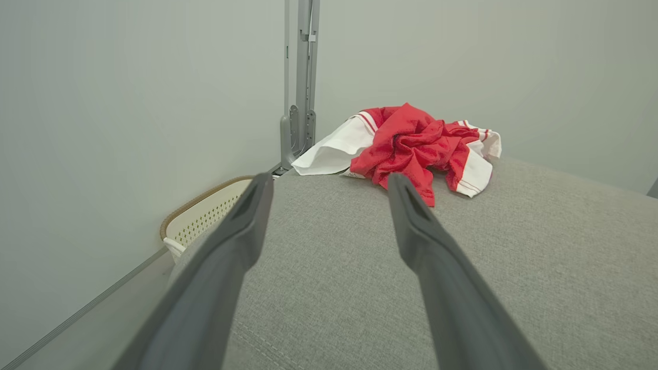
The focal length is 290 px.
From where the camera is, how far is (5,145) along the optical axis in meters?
0.34

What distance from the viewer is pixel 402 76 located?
83.3 centimetres

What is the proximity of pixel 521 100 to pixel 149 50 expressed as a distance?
839 millimetres

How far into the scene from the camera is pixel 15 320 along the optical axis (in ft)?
1.35

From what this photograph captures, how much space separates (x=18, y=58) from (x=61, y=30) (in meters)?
0.07

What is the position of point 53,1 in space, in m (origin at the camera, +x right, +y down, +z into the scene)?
(-0.359, -0.239, 0.332)

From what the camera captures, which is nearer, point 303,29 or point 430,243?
point 430,243

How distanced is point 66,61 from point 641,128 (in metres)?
1.11

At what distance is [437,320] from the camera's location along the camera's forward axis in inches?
2.75

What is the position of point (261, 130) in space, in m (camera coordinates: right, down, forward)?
(-0.201, -0.164, 0.853)

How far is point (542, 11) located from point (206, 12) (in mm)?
735

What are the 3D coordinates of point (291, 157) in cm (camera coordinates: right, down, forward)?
(-13.2, -9.6, 100.5)

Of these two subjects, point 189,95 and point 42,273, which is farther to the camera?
point 189,95

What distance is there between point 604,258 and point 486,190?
5.41 inches

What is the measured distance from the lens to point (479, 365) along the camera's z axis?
0.179 feet

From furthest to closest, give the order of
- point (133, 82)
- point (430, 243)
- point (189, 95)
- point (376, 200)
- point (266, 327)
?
1. point (189, 95)
2. point (133, 82)
3. point (376, 200)
4. point (266, 327)
5. point (430, 243)

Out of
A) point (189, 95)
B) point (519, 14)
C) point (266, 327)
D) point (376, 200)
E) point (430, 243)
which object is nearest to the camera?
point (430, 243)

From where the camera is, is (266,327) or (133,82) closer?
(266,327)

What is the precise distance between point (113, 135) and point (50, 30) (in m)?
0.17

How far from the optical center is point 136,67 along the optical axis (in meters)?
0.46

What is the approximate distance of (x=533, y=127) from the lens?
0.74m

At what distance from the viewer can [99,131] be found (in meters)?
0.44

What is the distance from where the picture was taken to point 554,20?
0.62 meters
